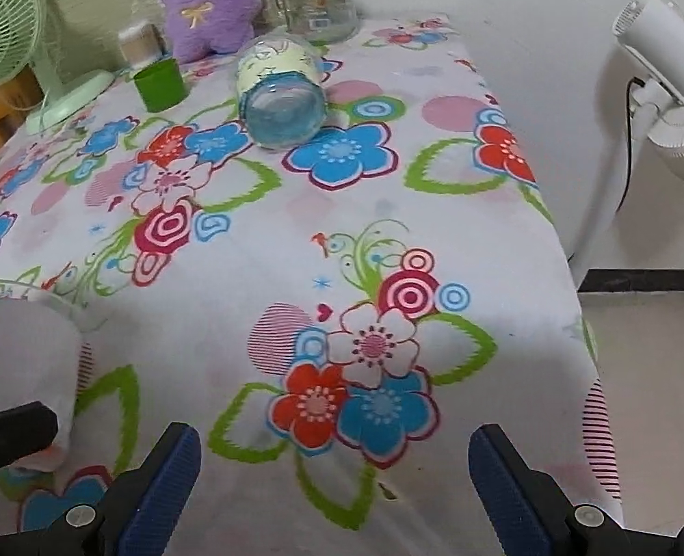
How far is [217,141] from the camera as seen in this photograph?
12.96 inches

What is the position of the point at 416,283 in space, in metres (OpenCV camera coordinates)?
(0.036, 0.002, 0.203)

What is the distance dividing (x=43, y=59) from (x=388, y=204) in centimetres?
62.0

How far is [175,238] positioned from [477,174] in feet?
0.643

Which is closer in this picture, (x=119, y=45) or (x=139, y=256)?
(x=139, y=256)

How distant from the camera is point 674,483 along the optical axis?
0.679 meters

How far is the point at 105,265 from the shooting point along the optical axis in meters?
0.252

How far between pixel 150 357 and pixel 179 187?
14.4 centimetres

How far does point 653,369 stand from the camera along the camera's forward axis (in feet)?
2.859

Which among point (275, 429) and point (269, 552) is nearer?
point (269, 552)

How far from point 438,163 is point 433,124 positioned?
2.07 inches

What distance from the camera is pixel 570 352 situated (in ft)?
0.548

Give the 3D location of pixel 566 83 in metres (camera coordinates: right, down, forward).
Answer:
(0.383, -0.344, 0.595)

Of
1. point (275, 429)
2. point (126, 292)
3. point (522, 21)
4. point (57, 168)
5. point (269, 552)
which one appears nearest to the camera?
point (269, 552)

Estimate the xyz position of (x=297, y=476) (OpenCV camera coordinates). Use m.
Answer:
(-0.017, 0.077, 0.150)

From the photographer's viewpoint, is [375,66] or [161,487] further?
[375,66]

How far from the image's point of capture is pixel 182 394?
0.595 ft

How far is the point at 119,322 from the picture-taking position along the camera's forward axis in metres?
0.217

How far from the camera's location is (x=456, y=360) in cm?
17.4

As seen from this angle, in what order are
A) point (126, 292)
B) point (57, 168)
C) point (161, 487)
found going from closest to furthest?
1. point (161, 487)
2. point (126, 292)
3. point (57, 168)

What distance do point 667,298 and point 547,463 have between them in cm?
124.5

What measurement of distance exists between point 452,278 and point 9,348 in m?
0.216

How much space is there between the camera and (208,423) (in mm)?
170
